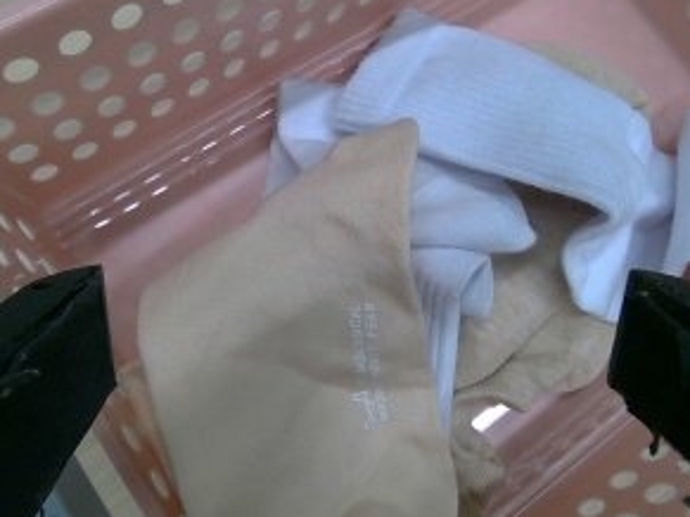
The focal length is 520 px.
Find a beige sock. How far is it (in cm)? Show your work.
Location: (283, 342)
Opposite edges: (146, 361), (424, 331)
Apparent size = √((424 - 146)² + (361 - 331)²) = 280 px
True size ≈ 7.8 cm
Distance = focal length × true size / apparent size = 520 × 7.8 / 280 = 14.5 cm
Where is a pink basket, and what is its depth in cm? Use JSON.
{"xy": [46, 145], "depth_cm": 15.8}
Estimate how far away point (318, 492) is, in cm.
14.7
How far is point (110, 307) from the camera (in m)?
0.185
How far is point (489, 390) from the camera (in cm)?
17.0
